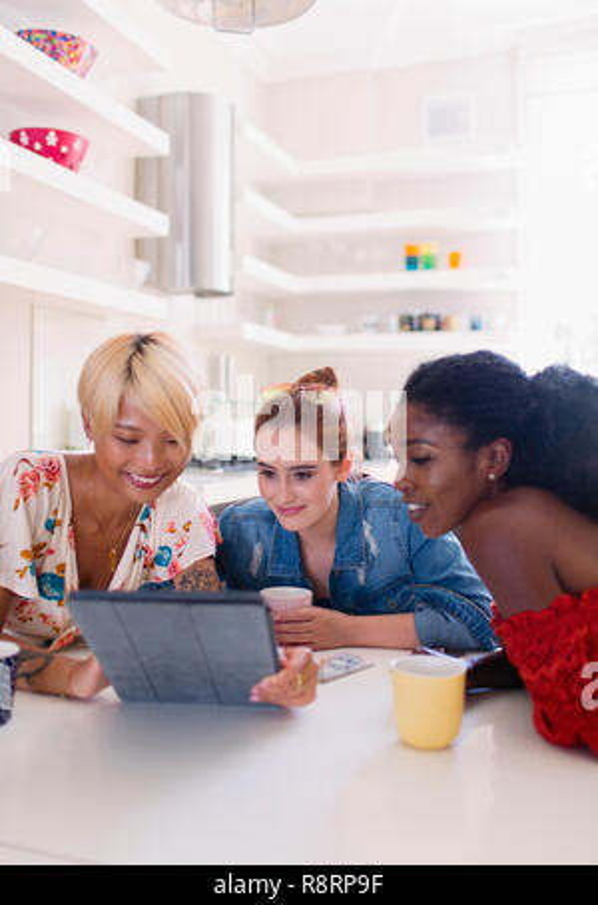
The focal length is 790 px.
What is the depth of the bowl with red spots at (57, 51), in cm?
212.3
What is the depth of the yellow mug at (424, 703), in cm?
80.5
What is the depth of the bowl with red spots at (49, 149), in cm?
212.3
